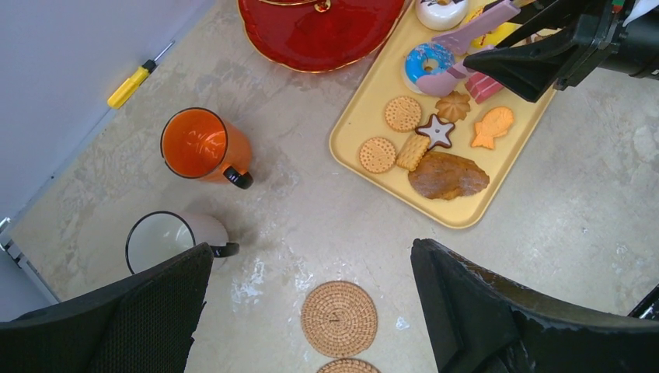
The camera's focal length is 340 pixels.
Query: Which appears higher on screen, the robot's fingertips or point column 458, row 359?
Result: the robot's fingertips
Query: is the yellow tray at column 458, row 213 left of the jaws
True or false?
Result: false
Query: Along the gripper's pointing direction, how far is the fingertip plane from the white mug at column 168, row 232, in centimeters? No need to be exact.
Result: approximately 16 cm
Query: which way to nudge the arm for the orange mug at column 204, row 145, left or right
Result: left
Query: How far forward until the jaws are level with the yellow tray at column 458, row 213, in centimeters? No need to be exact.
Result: approximately 18 cm
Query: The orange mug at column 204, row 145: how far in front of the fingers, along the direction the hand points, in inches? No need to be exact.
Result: approximately 11 in
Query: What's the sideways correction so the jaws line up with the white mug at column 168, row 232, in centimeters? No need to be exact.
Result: left by 20 cm
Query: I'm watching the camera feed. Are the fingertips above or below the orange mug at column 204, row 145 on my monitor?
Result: below
